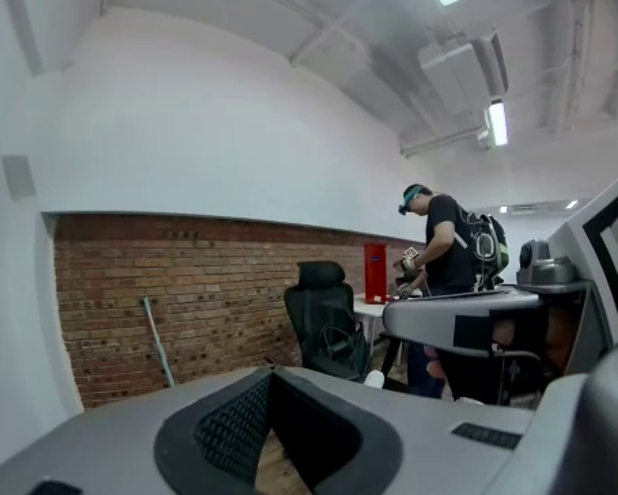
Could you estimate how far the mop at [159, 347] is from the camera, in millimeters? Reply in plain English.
The z-distance from the camera to the mop at [159, 347] is 860 mm.

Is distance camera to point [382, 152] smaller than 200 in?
yes

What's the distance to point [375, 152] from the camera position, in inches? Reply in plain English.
The range from the camera to point [375, 152] is 100.2 in.

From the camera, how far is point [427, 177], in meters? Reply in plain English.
Point [427, 177] has a depth from the camera of 4.034 m.

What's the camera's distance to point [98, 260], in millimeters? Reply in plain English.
Point [98, 260] lies at roughly 761 mm from the camera.

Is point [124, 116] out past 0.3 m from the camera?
yes

